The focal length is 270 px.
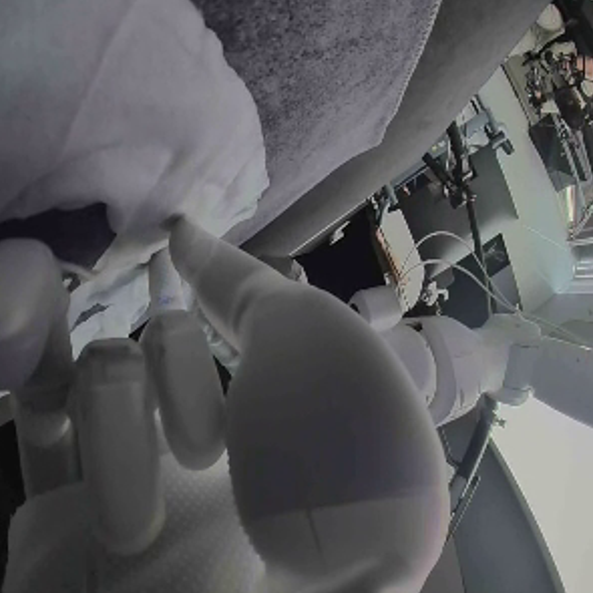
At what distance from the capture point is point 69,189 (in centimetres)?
5.1

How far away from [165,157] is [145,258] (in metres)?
0.071

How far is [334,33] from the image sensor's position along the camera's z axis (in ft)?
0.238

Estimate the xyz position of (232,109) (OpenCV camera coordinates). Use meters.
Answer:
(-0.018, -0.047, 0.076)

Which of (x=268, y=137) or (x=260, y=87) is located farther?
(x=268, y=137)

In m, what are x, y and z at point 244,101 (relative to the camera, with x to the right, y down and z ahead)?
(-0.014, -0.050, 0.077)

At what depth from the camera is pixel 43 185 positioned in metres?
0.043

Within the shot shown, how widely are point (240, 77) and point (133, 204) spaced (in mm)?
48

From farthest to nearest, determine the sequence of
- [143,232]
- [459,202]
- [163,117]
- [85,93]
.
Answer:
[459,202]
[143,232]
[163,117]
[85,93]

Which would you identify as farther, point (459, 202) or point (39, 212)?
point (459, 202)

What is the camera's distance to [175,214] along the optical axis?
0.107m

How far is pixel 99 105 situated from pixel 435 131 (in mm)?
403

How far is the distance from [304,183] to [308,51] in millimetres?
123

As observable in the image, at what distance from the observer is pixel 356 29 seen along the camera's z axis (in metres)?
0.076

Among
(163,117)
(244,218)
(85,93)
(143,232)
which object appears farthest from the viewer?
(244,218)

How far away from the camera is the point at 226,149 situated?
93 mm

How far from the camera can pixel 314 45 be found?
73mm

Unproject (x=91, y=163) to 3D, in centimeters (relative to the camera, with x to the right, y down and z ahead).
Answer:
(-5.0, -2.8, 5.2)

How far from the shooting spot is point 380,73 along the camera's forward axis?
0.369 feet

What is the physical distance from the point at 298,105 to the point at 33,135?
92 mm

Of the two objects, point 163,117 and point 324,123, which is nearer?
point 163,117

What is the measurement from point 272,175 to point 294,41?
0.083 metres

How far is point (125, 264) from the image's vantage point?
0.114 meters
